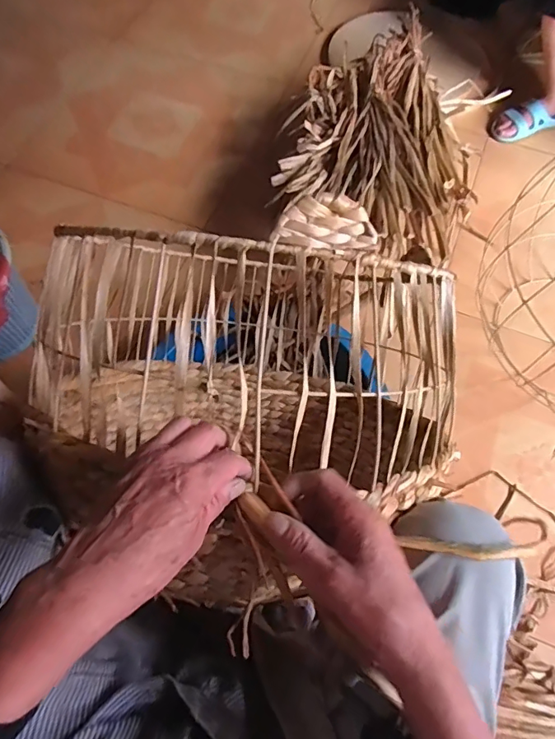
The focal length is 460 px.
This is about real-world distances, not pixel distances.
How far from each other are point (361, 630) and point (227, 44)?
1.654 meters

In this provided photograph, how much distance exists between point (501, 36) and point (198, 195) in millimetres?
1192

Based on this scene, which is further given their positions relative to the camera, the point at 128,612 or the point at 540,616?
the point at 540,616

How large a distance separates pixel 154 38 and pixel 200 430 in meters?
1.588

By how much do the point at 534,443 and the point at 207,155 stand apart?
3.440ft

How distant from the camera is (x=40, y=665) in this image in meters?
0.265

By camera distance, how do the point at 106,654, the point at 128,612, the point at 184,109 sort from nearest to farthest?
1. the point at 128,612
2. the point at 106,654
3. the point at 184,109

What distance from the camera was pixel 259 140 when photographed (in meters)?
1.259

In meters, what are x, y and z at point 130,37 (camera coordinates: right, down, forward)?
(-0.464, -1.048, 1.461)

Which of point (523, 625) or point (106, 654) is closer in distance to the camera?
point (106, 654)

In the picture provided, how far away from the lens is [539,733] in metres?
0.727

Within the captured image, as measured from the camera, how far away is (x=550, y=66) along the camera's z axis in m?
1.146

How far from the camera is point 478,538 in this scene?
0.403m

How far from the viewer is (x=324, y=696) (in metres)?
0.409

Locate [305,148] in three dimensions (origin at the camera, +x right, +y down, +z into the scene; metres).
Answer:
(0.059, -0.459, 0.961)

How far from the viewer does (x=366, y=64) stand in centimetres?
104.5

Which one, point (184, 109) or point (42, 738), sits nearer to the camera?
point (42, 738)

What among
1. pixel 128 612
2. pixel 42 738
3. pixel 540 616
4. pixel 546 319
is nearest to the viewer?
pixel 128 612

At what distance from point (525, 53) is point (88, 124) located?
4.310ft

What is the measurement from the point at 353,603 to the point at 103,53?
5.402 feet

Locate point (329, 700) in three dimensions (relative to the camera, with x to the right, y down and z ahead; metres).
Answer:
(0.046, 0.290, 0.405)

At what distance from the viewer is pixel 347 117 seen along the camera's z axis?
39.77 inches

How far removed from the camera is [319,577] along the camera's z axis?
1.052 feet
